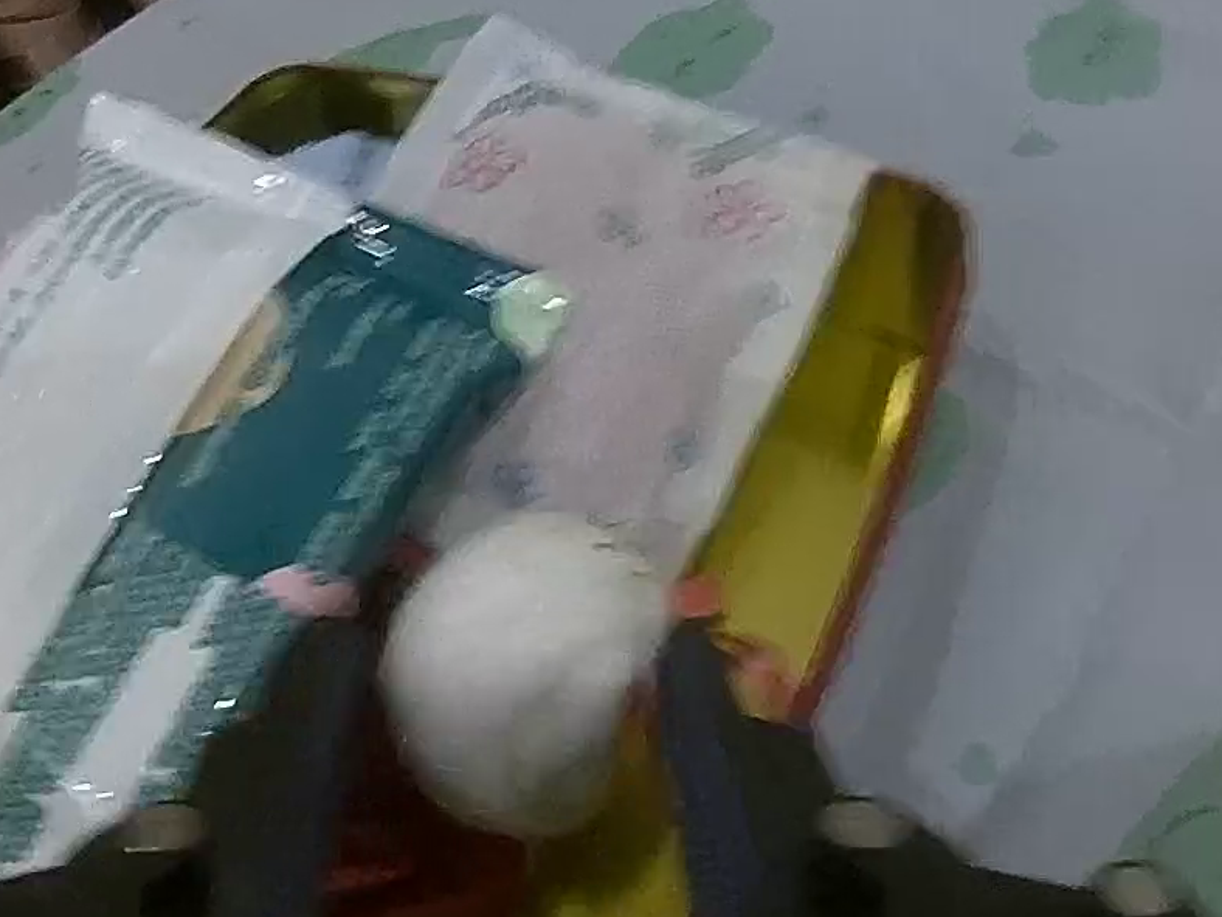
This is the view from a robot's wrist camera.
Q: How wide does the hand have to open to take the white fluffy ball seen at (515, 658) in millimetres? Return JSON.
A: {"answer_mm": 29}
Q: camera to the white fluffy ball seen at (515, 658) distance pls
[millimetres] Return JSON.
A: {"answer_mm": 103}
